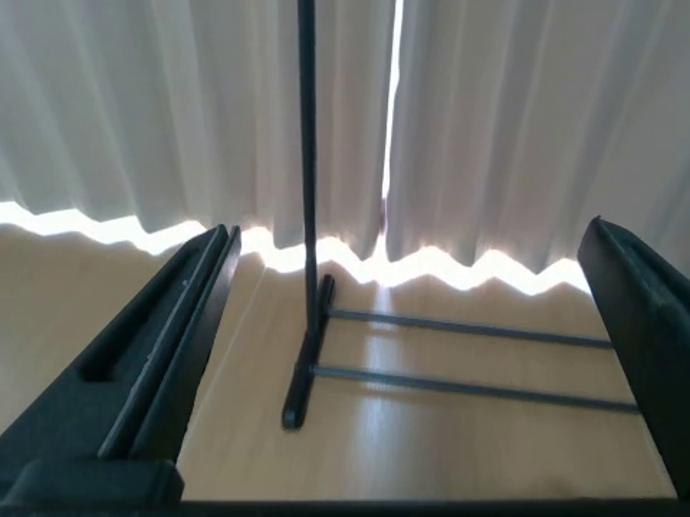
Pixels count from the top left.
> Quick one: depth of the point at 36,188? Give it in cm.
125.0
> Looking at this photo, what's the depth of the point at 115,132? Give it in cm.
108.6
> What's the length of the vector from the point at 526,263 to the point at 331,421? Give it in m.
0.594
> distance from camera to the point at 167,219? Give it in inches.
48.4
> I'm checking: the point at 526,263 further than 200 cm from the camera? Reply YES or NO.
NO
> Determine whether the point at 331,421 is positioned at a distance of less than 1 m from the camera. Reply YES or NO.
YES
